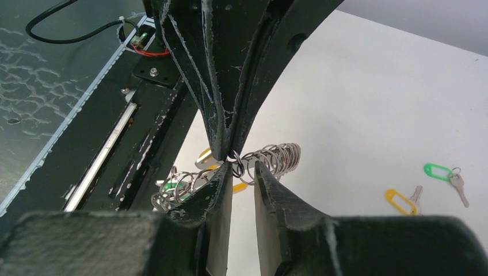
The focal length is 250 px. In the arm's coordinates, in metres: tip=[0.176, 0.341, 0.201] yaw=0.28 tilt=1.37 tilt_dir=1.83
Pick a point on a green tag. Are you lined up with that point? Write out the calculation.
Green tag: at (429, 166)
Going straight down, the gripper lands at: (228, 219)
Gap right in the picture ≈ 0.326 m
Gap up in the picture ≈ 0.088 m
Picture right, in the arm's axes = (cos(yaw), sin(yaw)) = (cos(0.28), sin(0.28)) = (0.961, 0.276)
Picture up, in the arm's axes = (-sin(yaw), cos(yaw)) = (-0.276, 0.961)
Move = gap right × picture right + gap up × picture up = 0.326 × (0.961, 0.276) + 0.088 × (-0.276, 0.961) = (0.289, 0.175) m
Goal = tip + move = (0.176, 0.341) + (0.289, 0.175) = (0.465, 0.516) m
Length of the move = √(0.289² + 0.175²) = 0.338 m
Lined up (within 0.02 m)? 0.338 ≥ 0.02, so no
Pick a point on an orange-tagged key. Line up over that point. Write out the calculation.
Orange-tagged key: at (402, 203)
Going straight down, the gripper lands at: (228, 219)
Gap right in the picture ≈ 0.258 m
Gap up in the picture ≈ 0.026 m
Picture right, in the arm's axes = (cos(yaw), sin(yaw)) = (cos(0.28), sin(0.28)) = (0.961, 0.276)
Picture up, in the arm's axes = (-sin(yaw), cos(yaw)) = (-0.276, 0.961)
Move = gap right × picture right + gap up × picture up = 0.258 × (0.961, 0.276) + 0.026 × (-0.276, 0.961) = (0.241, 0.096) m
Goal = tip + move = (0.176, 0.341) + (0.241, 0.096) = (0.417, 0.437) m
Length of the move = √(0.241² + 0.096²) = 0.259 m
Lined up before the move (within 0.02 m)? 0.259 ≥ 0.02, so no
